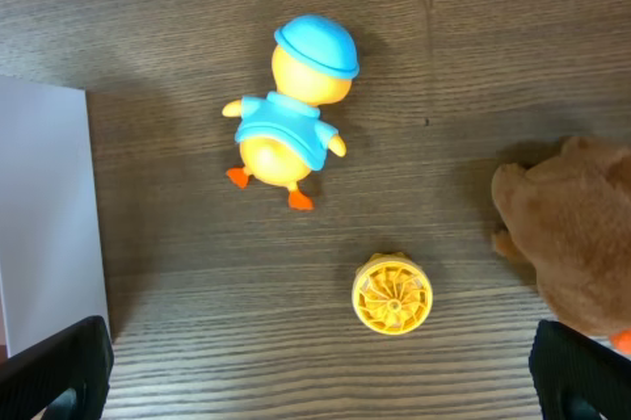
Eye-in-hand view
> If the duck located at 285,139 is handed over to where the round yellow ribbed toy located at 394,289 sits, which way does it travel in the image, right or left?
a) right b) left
a)
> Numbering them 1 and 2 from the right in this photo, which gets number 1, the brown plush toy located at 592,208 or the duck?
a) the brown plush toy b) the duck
a)
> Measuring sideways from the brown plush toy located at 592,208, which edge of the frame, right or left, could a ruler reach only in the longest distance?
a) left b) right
a)
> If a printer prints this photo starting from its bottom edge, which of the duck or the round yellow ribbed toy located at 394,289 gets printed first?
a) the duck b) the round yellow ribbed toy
b)
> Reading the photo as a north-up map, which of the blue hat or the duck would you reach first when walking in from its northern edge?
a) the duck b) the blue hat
b)
